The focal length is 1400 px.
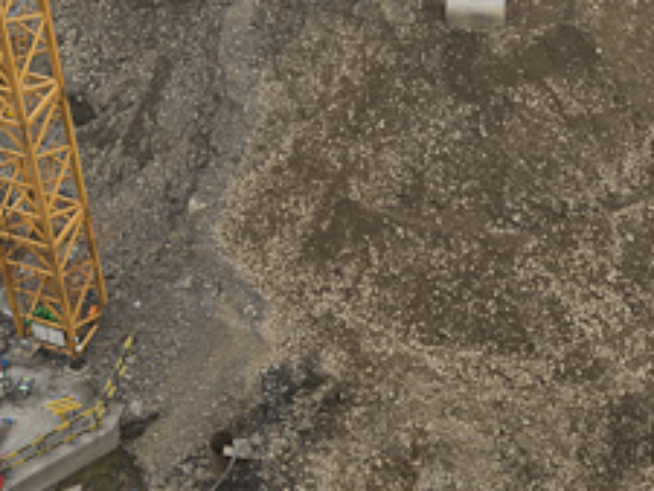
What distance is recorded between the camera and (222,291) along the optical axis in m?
38.7

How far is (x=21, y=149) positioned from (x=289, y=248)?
317 inches

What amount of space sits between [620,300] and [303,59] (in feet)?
39.6

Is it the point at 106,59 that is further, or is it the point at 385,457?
the point at 106,59

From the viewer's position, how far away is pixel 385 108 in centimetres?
4082

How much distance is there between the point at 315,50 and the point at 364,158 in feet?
13.6

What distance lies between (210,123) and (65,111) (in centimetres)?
724

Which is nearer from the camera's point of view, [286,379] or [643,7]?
[286,379]

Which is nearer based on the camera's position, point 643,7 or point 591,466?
point 591,466

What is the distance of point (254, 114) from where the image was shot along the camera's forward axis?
41674mm

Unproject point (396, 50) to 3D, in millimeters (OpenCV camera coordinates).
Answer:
(2068, -5805, 41683)

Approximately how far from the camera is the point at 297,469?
115 feet

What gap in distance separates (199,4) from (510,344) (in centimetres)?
1557

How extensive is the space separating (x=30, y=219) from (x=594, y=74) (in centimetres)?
1684

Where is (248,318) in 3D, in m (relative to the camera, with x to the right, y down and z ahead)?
(-2.05, 1.91, 38.13)

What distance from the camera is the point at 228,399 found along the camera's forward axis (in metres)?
36.8

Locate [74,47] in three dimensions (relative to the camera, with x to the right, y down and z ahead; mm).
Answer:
(-8266, -6529, 47056)

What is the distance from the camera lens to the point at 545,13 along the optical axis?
1669 inches

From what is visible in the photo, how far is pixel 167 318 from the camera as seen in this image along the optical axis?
1517 inches

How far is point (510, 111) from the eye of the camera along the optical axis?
4058cm

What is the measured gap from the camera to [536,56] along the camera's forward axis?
136ft
